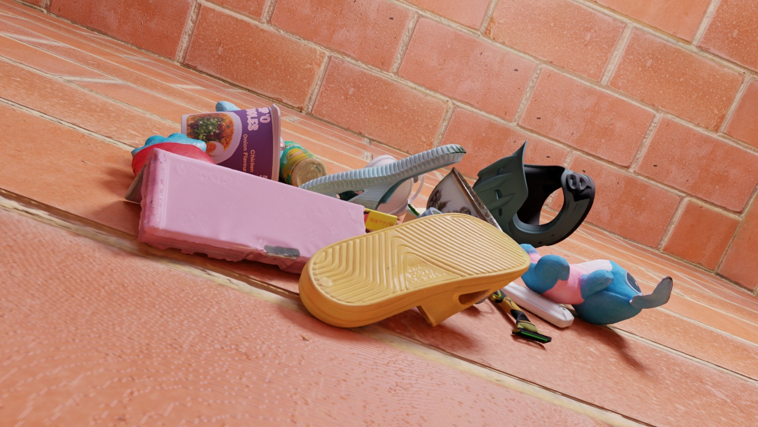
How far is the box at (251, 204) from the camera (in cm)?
56.3
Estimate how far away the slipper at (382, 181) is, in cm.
84.5
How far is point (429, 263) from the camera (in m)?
0.507
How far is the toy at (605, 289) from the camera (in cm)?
79.3
